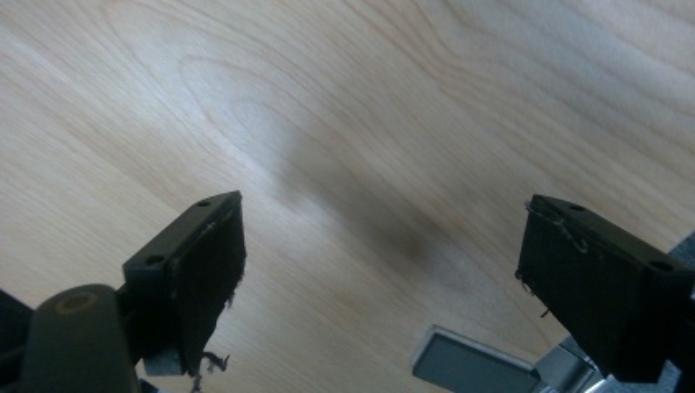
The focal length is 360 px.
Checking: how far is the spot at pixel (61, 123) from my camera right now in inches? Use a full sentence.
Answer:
From the lens, the spot at pixel (61, 123) is about 5.0 inches away.
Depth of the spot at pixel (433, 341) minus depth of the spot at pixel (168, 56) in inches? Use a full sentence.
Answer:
The front-to-back separation from the spot at pixel (168, 56) back to the spot at pixel (433, 341) is 0.8 inches.
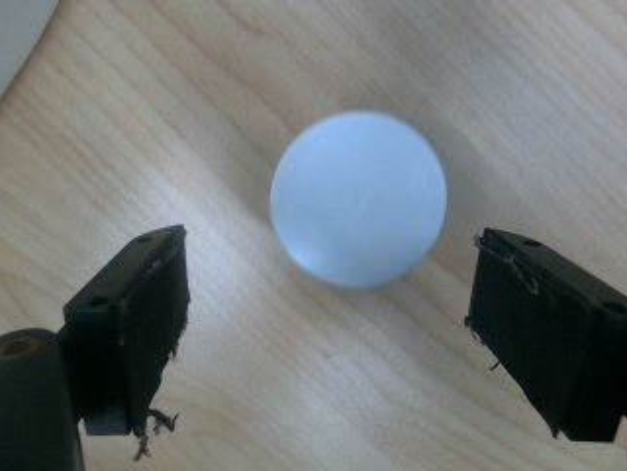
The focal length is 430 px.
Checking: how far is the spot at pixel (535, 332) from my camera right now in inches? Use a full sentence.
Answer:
From the lens, the spot at pixel (535, 332) is about 3.3 inches away.
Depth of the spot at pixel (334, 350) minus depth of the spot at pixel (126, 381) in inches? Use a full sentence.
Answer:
The front-to-back separation from the spot at pixel (126, 381) back to the spot at pixel (334, 350) is 3.7 inches.
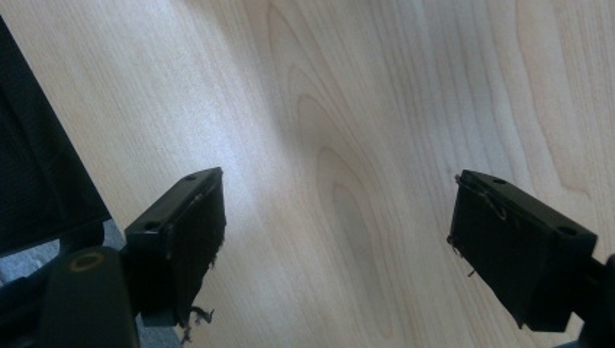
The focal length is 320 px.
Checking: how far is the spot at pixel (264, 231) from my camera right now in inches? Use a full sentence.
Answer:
From the lens, the spot at pixel (264, 231) is about 7.1 inches away.
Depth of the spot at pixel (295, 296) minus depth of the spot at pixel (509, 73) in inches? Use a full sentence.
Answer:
The front-to-back separation from the spot at pixel (509, 73) back to the spot at pixel (295, 296) is 1.1 inches.
